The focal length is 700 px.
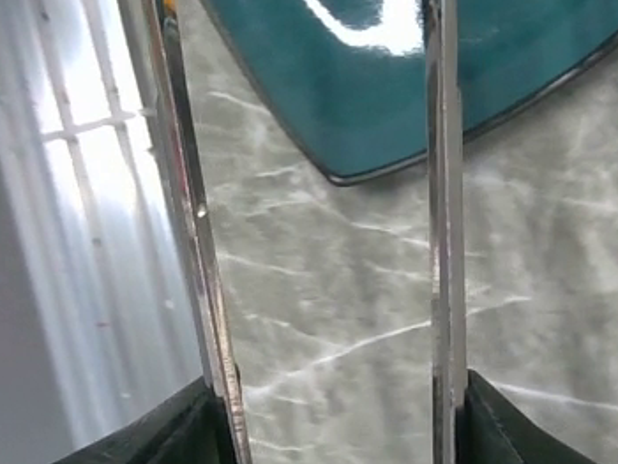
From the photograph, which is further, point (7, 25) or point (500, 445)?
point (7, 25)

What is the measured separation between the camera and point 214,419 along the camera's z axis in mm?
121

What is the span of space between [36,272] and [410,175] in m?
0.204

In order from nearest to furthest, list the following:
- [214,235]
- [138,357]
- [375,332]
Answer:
[375,332]
[214,235]
[138,357]

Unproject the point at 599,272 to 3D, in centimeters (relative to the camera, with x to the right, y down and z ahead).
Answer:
(11.3, 1.6, 26.1)

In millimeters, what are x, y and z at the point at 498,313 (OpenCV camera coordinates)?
(78, 33, 277)

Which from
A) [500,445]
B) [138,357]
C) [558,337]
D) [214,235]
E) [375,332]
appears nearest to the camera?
[500,445]

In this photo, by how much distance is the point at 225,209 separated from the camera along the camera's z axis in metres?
0.324

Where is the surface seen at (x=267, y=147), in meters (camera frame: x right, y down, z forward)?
(-0.018, -0.037, 0.314)

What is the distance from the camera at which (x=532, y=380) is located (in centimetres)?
27.4

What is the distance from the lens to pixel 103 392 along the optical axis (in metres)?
0.358

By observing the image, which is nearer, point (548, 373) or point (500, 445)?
point (500, 445)

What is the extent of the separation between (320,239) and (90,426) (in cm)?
16.3

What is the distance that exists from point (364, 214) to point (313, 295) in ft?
0.143

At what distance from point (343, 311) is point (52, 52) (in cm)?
19.0

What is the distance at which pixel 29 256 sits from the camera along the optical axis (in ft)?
1.211

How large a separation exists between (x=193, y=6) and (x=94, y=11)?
0.053 m

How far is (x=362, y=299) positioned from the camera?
0.301 meters

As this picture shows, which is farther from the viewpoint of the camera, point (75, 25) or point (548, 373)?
point (75, 25)

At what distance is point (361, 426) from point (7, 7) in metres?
0.264

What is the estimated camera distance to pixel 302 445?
318 millimetres

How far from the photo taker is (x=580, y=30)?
0.242 m

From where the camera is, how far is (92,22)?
1.127 ft
